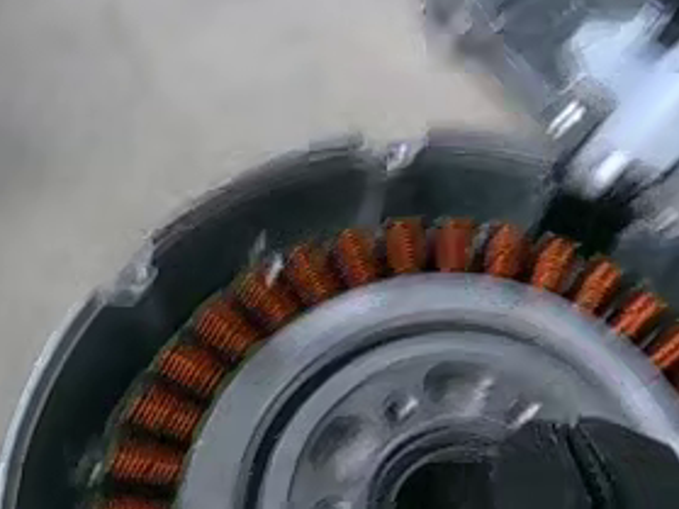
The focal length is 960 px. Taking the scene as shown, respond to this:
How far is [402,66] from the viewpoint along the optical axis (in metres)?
0.160

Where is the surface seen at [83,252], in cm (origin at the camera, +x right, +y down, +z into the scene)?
(-3.6, 0.0, 14.3)

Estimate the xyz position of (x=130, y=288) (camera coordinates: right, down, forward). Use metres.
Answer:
(-0.023, 0.004, 0.111)

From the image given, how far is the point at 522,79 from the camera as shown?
117 millimetres

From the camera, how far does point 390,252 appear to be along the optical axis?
0.391 feet

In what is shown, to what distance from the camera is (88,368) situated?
0.107 m

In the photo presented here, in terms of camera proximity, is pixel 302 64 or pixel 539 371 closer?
pixel 539 371

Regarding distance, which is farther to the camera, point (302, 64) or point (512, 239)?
point (302, 64)

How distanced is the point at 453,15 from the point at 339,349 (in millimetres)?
42

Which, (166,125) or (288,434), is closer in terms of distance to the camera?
(288,434)

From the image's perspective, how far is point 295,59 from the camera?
0.527 ft

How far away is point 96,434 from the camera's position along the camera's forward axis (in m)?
0.108

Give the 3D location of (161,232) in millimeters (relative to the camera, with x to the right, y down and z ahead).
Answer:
(-20, -2, 113)

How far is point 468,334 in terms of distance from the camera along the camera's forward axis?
113mm

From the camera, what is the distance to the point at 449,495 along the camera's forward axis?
10.6 centimetres

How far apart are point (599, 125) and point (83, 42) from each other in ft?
0.284

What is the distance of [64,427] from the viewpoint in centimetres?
10.4

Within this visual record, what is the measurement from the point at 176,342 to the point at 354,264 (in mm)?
23

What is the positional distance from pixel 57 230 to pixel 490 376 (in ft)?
0.227

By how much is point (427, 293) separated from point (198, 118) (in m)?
0.057

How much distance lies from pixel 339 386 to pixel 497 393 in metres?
0.018
